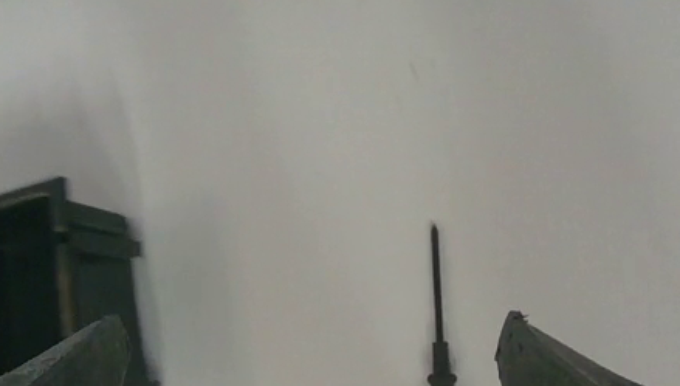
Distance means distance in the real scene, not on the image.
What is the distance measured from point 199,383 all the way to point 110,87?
0.663ft

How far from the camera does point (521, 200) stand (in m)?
0.367

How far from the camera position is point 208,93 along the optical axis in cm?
42.5

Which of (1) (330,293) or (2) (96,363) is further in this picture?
(1) (330,293)

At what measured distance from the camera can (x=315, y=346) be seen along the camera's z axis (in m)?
0.384

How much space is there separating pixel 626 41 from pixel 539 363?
0.294m

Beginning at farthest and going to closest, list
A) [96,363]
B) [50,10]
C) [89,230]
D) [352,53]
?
[50,10], [352,53], [89,230], [96,363]

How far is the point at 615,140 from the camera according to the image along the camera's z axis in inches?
14.17

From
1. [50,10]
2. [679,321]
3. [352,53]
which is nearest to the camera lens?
[679,321]

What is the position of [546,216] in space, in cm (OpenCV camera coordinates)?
(11.0, 1.3, 36.2)

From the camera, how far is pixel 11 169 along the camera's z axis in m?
0.455

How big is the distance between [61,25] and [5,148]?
3.64 inches

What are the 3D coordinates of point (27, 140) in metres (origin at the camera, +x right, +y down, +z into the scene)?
(-0.215, -0.036, 0.454)

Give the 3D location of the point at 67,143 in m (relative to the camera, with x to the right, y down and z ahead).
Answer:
(-0.183, -0.033, 0.446)

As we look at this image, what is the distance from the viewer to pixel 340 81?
40.4 centimetres

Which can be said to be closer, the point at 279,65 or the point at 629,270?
the point at 629,270

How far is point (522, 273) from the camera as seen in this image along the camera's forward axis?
0.361 metres

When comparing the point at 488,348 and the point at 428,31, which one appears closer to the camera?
the point at 488,348

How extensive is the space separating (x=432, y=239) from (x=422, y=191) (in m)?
0.028

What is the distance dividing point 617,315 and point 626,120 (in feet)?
0.337

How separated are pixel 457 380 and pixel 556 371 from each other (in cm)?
26.1

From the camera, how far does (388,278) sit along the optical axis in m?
0.379

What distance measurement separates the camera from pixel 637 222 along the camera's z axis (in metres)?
0.351
